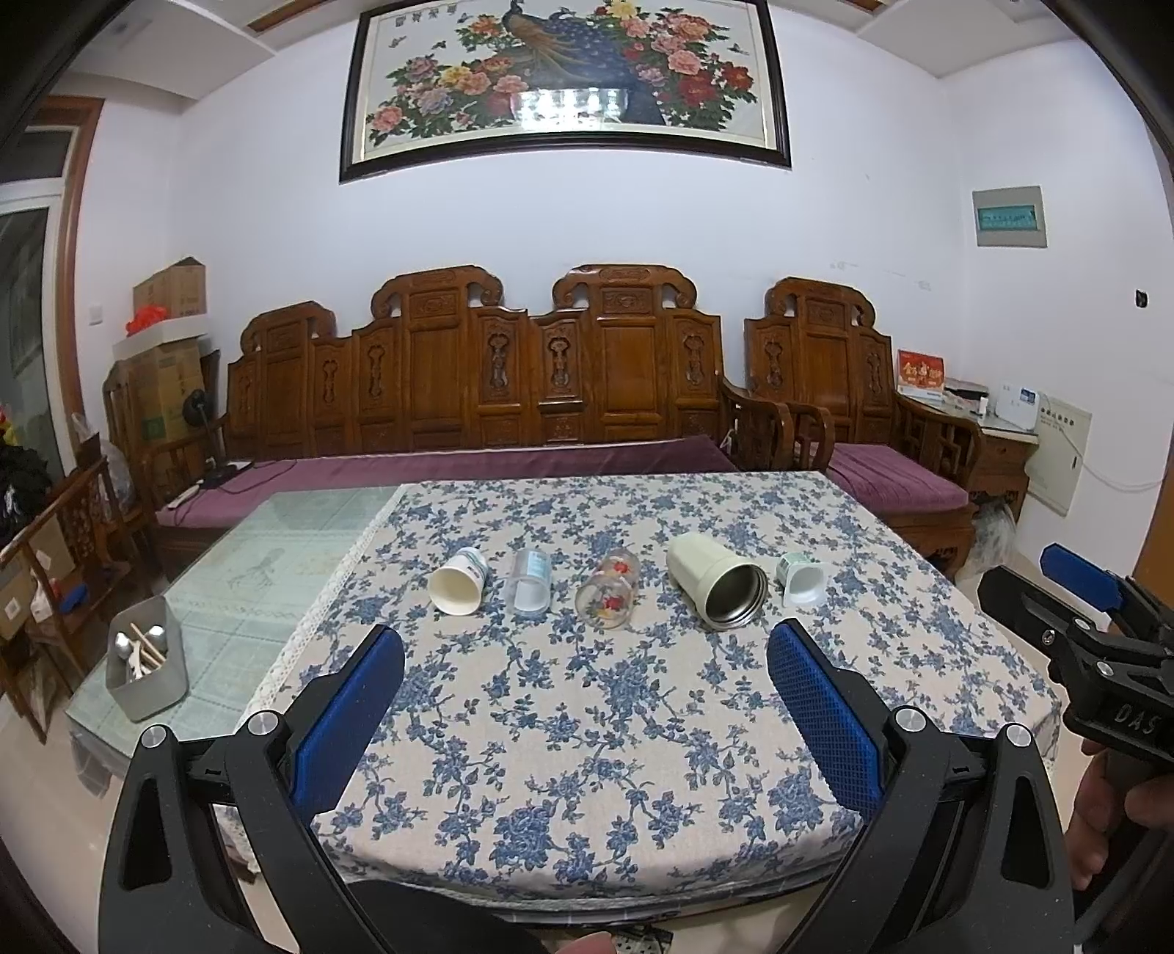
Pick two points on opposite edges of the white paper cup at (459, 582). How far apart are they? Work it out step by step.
Actual span ~ 6.8 cm
Endpoints: (444, 564), (479, 605)
Apparent span = sqrt((479 - 444)**2 + (605 - 564)**2) = 54 px
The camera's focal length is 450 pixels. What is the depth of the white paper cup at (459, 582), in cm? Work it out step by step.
Depth = focal length * actual span / apparent span = 450 * 6.8 / 54 = 56.7 cm
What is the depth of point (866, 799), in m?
0.057
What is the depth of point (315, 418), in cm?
157.9
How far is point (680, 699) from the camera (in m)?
0.424
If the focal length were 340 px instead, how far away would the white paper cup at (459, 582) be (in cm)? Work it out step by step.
Depth = focal length * actual span / apparent span = 340 * 6.8 / 54 = 42.8 cm
